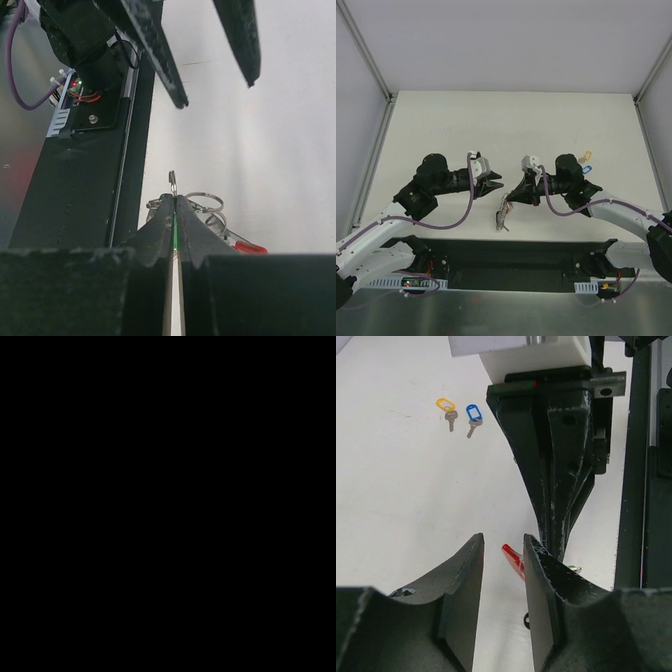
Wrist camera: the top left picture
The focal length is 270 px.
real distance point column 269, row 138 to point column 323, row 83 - 120 millimeters.
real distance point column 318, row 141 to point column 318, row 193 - 70 millimeters.
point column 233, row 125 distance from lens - 367 millimeters.
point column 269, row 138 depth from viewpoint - 345 millimeters.
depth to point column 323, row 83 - 370 millimeters.
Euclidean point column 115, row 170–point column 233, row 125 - 171 millimeters.
